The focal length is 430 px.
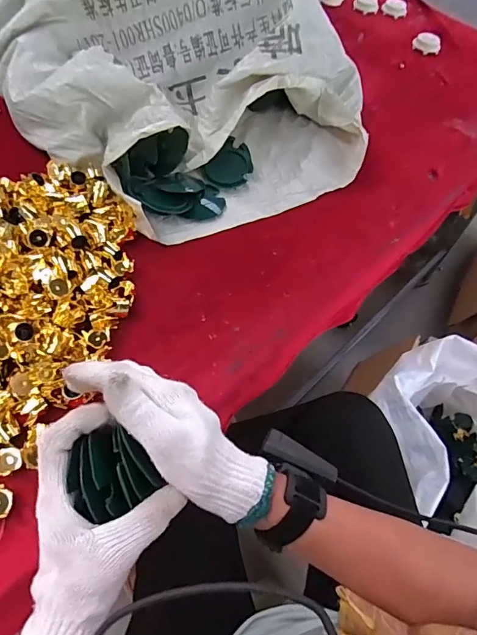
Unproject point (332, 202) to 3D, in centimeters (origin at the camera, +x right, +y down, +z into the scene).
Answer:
(14.2, -17.4, 65.4)

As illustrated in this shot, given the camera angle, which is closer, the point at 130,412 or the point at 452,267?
the point at 130,412

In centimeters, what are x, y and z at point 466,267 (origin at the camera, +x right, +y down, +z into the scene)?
(82.6, -18.2, 157.4)

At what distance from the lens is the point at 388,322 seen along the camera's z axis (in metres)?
1.460

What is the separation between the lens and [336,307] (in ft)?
2.003

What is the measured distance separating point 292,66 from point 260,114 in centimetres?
10.7

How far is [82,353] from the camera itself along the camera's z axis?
18.49 inches

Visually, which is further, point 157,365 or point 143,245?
point 143,245

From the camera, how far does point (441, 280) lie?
162.9 cm

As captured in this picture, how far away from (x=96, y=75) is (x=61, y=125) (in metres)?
0.082

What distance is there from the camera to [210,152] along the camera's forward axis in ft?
2.092

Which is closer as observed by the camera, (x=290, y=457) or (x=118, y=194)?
(x=290, y=457)

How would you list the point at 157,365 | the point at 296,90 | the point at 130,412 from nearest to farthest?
1. the point at 130,412
2. the point at 157,365
3. the point at 296,90

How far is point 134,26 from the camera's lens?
71.7 centimetres

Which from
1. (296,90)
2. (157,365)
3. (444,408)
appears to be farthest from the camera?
(444,408)

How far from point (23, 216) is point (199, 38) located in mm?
444

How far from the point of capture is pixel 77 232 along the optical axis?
1.734ft

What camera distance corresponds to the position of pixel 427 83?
0.910 metres

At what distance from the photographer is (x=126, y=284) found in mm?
517

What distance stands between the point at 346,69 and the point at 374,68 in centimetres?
25.0

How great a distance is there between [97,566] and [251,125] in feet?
2.206

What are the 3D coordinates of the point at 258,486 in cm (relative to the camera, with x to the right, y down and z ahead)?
(1.5, 12.7, 32.7)

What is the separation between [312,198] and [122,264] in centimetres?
29.8
